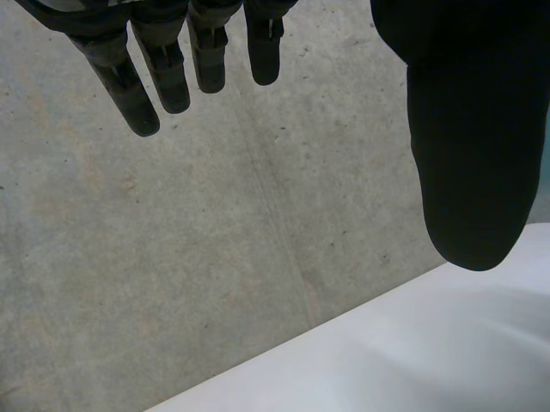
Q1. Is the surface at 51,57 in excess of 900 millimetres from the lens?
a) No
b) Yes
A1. a

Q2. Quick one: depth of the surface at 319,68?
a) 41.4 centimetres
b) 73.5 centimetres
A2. b

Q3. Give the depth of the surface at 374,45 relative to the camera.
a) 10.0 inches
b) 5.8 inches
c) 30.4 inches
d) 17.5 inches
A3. c

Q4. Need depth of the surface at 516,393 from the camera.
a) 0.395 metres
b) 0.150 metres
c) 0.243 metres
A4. a

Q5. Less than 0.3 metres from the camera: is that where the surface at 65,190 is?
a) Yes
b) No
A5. b

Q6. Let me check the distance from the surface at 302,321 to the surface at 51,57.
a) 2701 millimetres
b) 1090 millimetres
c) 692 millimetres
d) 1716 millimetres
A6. c

